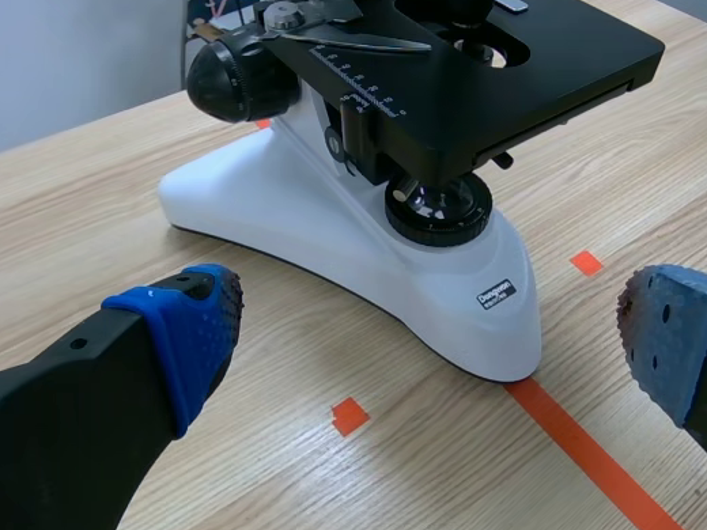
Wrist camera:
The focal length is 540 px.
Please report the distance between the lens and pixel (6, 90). 119.1 cm
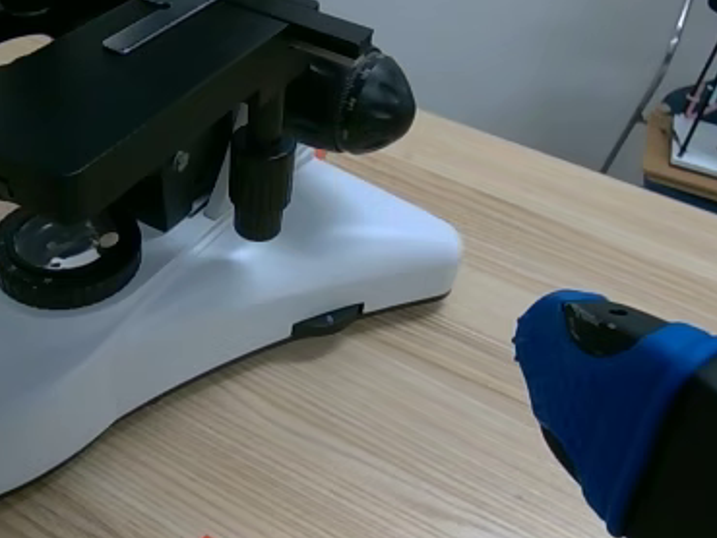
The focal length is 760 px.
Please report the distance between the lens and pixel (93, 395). 30.8 cm
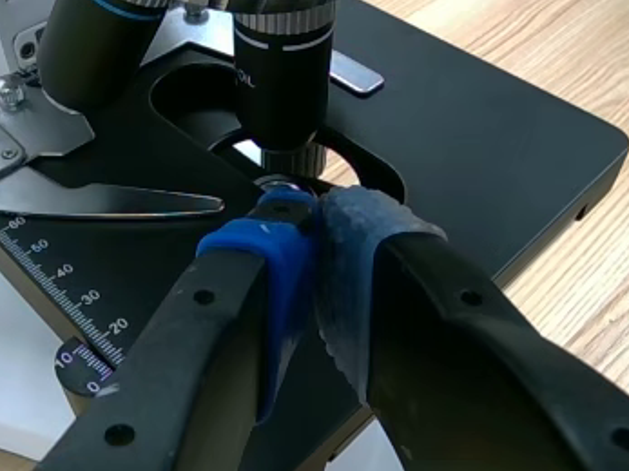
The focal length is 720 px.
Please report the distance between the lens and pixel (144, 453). 6.7 cm
